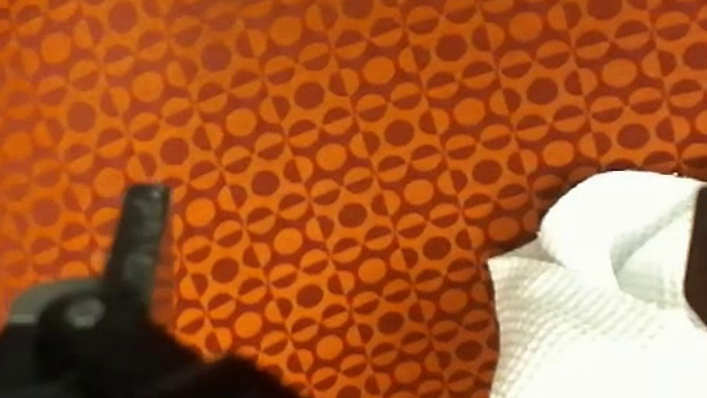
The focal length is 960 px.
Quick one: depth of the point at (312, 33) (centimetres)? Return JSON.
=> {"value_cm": 37.3}
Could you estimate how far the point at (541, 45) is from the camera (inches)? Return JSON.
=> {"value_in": 14.9}
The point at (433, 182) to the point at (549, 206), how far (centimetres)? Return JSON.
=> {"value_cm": 4.9}
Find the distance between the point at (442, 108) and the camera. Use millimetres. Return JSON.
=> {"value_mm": 392}
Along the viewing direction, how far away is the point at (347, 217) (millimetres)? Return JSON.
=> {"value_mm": 412}
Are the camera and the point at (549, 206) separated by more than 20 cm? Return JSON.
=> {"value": true}
